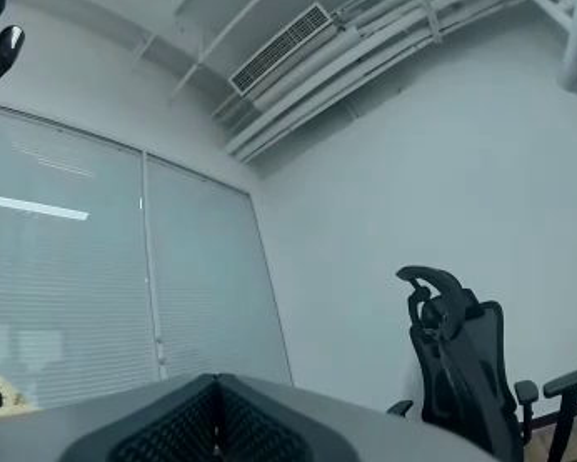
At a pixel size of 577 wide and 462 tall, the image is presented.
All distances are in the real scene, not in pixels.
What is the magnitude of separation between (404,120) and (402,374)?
189.3 centimetres

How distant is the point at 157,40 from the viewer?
5.939ft

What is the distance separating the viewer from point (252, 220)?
2.201m

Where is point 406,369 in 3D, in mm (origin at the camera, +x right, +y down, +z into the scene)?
(845, 912, 1570)

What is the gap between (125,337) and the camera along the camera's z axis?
905 millimetres

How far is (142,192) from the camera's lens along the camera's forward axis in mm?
1338

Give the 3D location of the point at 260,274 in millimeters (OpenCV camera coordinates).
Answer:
(-212, 343, 1970)

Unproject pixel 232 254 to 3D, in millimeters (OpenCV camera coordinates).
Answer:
(-401, 168, 1785)

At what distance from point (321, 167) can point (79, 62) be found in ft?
7.051

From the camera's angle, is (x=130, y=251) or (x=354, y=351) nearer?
(x=130, y=251)

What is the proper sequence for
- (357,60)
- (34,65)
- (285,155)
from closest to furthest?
(34,65) → (357,60) → (285,155)

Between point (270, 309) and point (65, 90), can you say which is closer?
point (65, 90)

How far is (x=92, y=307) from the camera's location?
837 millimetres

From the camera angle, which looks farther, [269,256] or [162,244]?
[269,256]

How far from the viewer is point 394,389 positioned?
5.121 feet

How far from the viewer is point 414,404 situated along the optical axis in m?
1.474

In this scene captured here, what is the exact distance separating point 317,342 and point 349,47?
7.380 ft

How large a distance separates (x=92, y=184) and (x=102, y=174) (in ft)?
0.341

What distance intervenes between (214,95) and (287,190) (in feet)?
4.409

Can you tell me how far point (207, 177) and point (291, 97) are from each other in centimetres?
93.8

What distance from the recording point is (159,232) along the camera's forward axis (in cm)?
132.1

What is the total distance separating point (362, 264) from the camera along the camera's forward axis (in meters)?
1.904

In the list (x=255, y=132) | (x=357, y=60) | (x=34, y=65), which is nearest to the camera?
(x=34, y=65)
